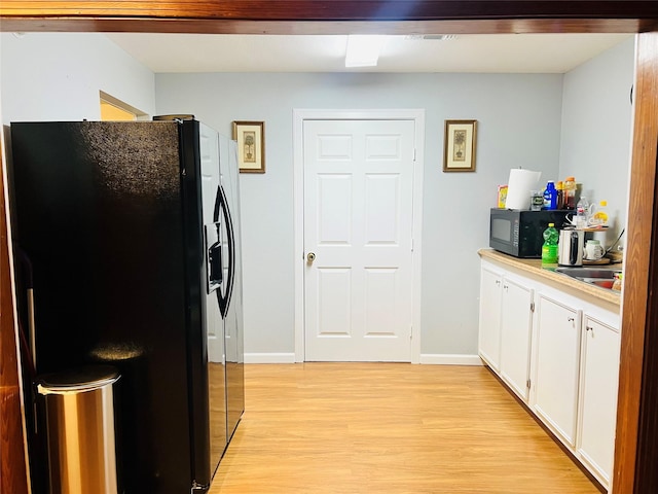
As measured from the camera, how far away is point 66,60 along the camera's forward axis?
2311 millimetres

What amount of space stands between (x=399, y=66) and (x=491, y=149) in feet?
3.27

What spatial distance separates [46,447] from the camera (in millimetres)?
1763

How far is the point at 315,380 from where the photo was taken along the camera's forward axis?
346 cm

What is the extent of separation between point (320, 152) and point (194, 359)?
216 cm

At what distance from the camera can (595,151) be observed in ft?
10.4

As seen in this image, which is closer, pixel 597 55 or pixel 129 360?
pixel 129 360

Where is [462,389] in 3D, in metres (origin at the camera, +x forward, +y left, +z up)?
(3.29, -0.97, -1.03)

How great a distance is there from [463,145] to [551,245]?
3.77 feet

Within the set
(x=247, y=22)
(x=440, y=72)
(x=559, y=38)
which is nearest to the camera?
(x=247, y=22)

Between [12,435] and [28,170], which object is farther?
[28,170]

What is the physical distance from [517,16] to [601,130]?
7.37 feet

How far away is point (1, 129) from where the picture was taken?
1.48 m

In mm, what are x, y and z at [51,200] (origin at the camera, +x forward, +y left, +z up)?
(1896, 1160, 196)

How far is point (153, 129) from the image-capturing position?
1885mm

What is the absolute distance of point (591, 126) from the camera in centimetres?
321

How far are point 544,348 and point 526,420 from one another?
55cm

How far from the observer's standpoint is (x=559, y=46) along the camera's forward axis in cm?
296

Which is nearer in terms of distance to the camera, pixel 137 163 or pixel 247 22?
pixel 247 22

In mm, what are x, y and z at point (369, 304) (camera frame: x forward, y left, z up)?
(3793, -340, -478)

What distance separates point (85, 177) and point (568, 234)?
102 inches

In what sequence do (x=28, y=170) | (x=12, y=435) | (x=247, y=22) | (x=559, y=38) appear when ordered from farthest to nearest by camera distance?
1. (x=559, y=38)
2. (x=28, y=170)
3. (x=12, y=435)
4. (x=247, y=22)

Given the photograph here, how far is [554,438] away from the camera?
8.50 feet
